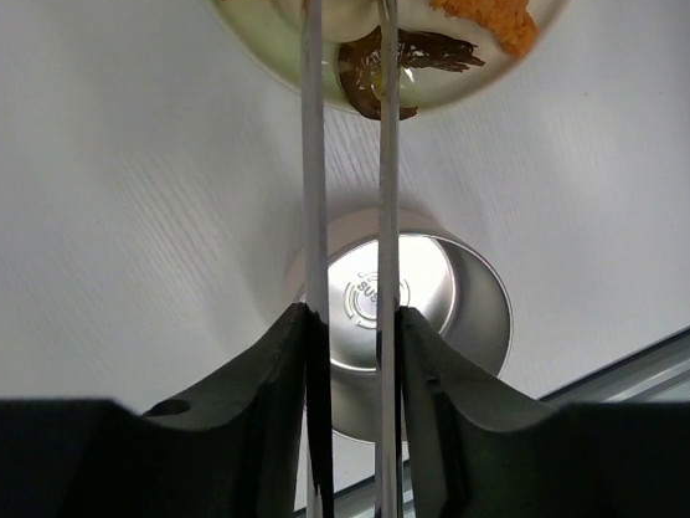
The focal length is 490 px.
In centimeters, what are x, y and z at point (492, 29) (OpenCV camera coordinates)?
(7.1, -11.0, 22.7)

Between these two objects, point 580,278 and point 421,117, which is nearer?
point 421,117

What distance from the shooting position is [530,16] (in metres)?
0.23

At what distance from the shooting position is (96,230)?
25.9 centimetres

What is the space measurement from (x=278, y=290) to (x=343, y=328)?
45 mm

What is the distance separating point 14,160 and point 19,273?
0.195 feet

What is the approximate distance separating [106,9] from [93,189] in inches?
3.41

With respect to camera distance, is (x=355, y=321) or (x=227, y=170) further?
(x=355, y=321)

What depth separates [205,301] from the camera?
0.28m

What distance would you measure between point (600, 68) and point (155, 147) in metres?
0.25

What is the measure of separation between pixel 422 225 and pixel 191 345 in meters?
0.15

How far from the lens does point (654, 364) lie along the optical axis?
13.72 inches

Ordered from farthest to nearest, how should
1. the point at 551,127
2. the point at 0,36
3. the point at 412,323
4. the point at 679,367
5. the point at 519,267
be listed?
1. the point at 679,367
2. the point at 519,267
3. the point at 551,127
4. the point at 0,36
5. the point at 412,323

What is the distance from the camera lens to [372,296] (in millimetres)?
286

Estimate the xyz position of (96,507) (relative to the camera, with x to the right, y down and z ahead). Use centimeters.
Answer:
(-1.6, 1.6, 3.2)

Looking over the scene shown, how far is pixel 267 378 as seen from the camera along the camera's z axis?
3.50 inches

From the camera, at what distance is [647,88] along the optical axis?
0.920 ft

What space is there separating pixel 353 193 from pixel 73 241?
0.496ft

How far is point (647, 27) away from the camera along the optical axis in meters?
0.27

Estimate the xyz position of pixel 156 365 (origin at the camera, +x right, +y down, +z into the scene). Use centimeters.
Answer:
(-11.0, 6.3, 28.8)

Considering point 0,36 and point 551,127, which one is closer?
point 0,36

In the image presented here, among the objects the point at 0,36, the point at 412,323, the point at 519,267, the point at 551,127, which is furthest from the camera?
the point at 519,267

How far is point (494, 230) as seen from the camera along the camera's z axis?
0.965 feet
